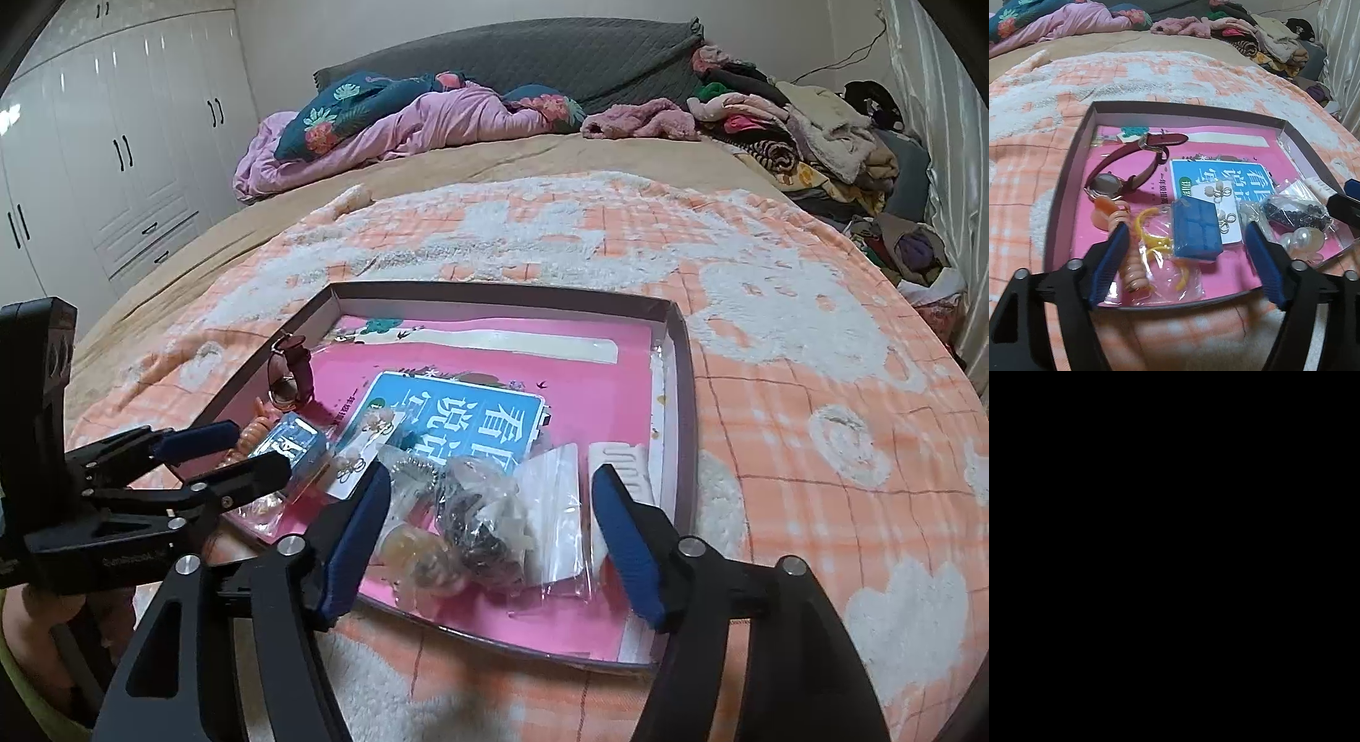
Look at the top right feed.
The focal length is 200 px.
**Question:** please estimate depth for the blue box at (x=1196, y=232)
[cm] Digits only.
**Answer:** 12.5

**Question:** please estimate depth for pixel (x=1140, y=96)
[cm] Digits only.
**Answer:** 31.5

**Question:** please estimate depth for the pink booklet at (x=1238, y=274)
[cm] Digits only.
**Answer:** 14.6

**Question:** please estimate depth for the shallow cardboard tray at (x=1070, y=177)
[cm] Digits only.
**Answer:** 15.8

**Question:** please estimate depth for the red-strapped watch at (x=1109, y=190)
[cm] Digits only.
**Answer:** 17.1

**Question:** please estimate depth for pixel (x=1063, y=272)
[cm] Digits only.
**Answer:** 7.0

